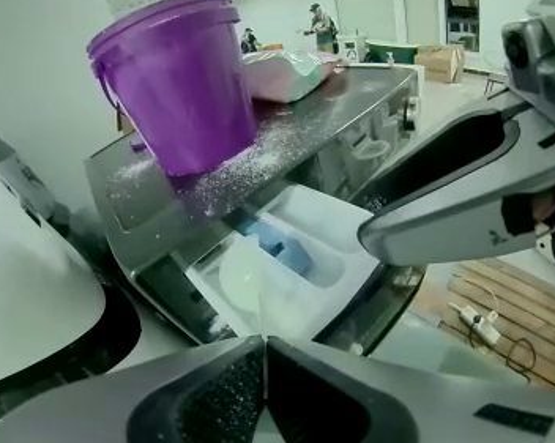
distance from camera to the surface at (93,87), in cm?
Approximately 108.9 cm.
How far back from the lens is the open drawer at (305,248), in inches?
About 8.9 in from the camera.
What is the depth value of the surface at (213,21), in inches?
The surface at (213,21) sits about 6.7 in away.
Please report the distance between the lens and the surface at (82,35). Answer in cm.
91.1 cm from the camera.
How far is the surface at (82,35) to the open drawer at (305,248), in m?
I get 1.731 m.
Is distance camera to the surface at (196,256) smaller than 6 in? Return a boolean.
False
